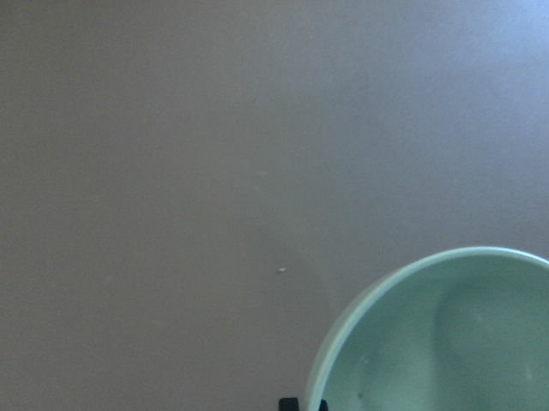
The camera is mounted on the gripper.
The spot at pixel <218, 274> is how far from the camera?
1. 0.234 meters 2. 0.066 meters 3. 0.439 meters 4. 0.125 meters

1.

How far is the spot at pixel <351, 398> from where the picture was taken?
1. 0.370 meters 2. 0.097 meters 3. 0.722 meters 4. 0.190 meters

4.

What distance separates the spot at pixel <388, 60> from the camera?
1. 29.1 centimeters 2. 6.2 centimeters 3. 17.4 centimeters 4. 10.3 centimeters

1.

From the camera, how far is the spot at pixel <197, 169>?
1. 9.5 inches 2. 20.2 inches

1.

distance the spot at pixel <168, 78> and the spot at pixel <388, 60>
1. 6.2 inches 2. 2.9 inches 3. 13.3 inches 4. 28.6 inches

1.

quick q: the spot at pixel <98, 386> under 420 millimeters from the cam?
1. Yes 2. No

1.

